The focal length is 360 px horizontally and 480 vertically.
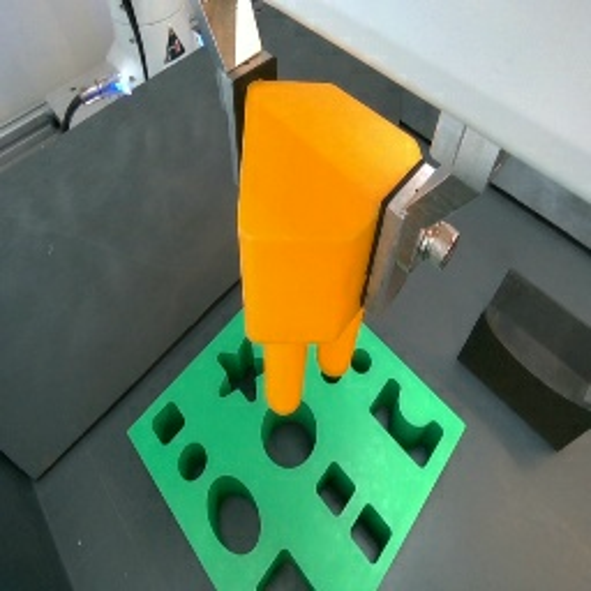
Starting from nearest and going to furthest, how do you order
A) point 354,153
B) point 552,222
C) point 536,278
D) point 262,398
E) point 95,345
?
point 354,153, point 262,398, point 95,345, point 536,278, point 552,222

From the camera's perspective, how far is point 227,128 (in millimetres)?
455

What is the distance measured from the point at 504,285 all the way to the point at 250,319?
1.356ft

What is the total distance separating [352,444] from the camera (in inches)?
13.04

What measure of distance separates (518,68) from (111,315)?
0.410 metres

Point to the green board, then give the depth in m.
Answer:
(167, 439), 0.371 m

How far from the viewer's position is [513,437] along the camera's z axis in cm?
37.9

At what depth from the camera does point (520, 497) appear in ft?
1.156

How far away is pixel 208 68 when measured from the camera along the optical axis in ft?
1.441

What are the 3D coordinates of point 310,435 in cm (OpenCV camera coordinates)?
(2.3, 10.7, 37.7)

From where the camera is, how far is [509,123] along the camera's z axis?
6.4cm

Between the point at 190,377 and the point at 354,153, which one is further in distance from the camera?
the point at 190,377

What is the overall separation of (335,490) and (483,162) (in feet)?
1.040

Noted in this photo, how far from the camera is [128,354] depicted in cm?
40.5

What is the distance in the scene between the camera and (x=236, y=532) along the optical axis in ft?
1.135

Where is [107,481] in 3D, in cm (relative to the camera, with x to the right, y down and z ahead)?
(-18.7, 14.2, 37.1)

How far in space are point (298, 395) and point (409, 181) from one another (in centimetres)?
9.4

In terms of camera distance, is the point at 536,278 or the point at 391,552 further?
the point at 536,278
